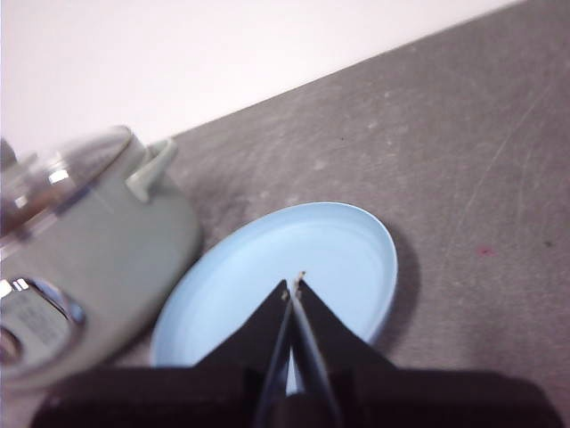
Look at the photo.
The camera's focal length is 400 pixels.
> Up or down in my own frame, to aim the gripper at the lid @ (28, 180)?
down
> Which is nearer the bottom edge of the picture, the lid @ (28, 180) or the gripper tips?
the gripper tips
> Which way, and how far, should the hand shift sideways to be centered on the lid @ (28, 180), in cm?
26.5 centimetres to the left
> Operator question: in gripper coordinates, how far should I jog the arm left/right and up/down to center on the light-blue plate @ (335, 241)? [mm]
37 millimetres to the right, 74 millimetres down
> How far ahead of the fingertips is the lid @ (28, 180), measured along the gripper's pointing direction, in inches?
about 10.9 inches
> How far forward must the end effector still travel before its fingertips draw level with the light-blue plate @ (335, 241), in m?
about 0.195 metres
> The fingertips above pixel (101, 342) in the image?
yes
